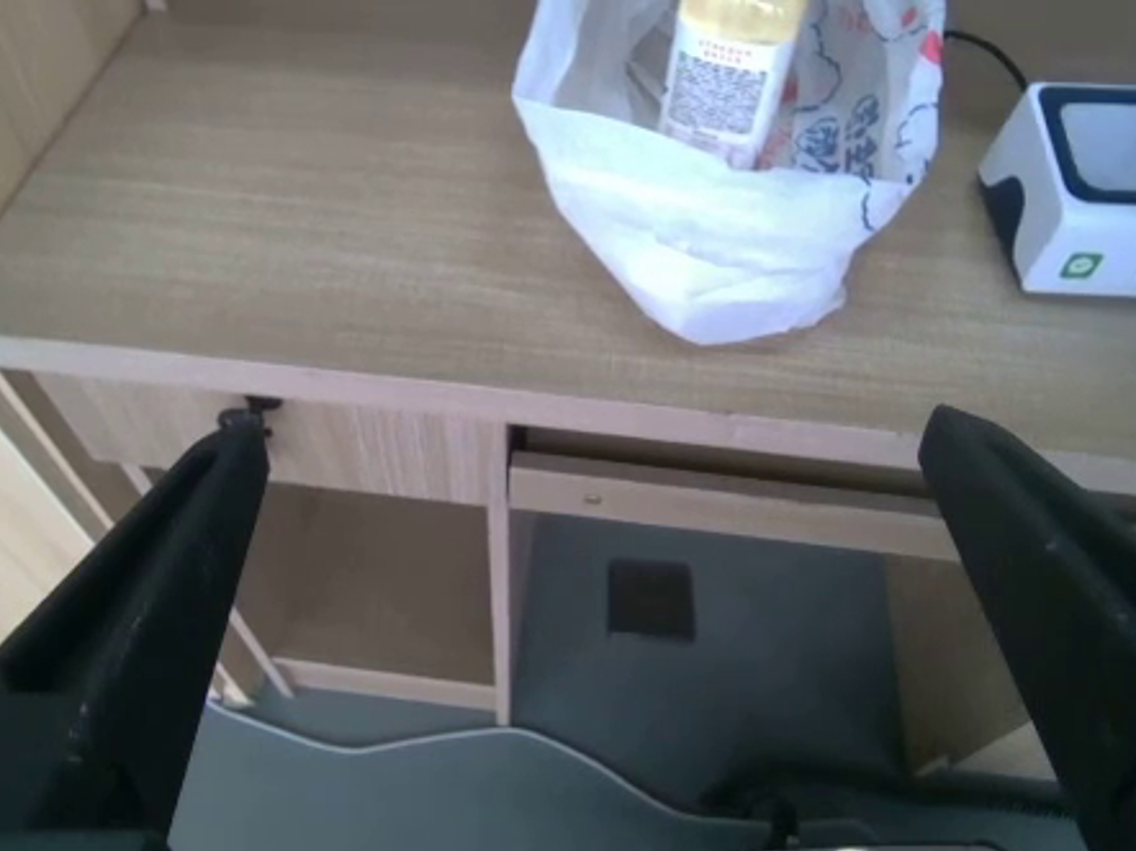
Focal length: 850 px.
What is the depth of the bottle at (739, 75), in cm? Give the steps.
Real size ≈ 5.7 cm
Edges: (671, 56), (782, 87)
Apparent size = √((782 − 671)² + (87 − 56)²) = 115 px
Distance from the camera = focal length × real size ÷ apparent size = 850 × 5.7 ÷ 115 = 42.1 cm
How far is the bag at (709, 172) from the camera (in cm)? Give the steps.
Real size ≈ 19.1 cm
Edges: (546, 172), (926, 172)
Apparent size = 926 − 546 = 380 px
Distance from the camera = focal length × real size ÷ apparent size = 850 × 19.1 ÷ 380 = 42.7 cm
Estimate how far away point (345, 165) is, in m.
0.516
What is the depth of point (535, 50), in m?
0.435
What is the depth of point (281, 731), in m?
1.014
